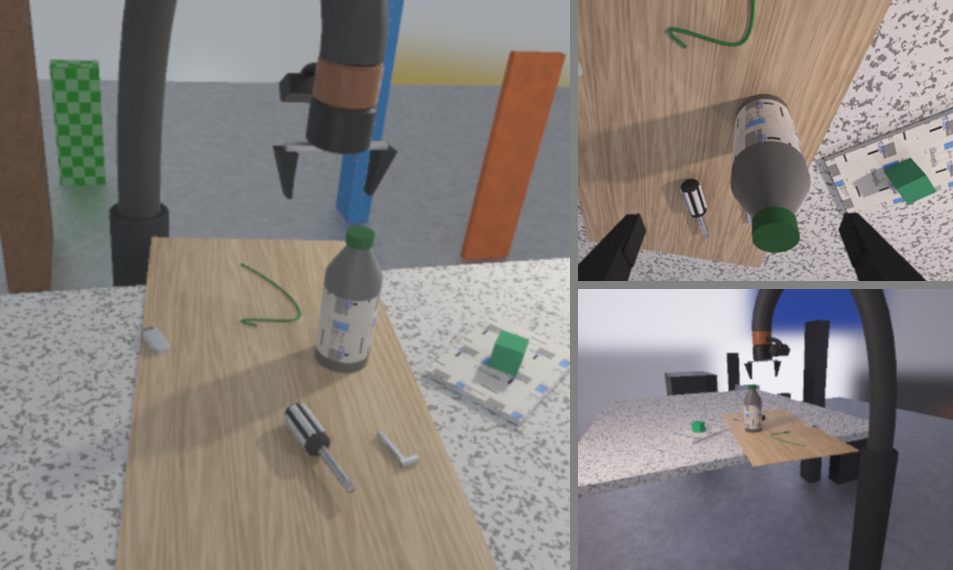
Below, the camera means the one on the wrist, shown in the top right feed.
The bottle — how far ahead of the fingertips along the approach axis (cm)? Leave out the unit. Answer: 6.0
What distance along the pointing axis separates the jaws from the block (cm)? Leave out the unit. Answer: 13.9
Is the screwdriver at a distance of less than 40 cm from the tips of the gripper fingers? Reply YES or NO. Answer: YES
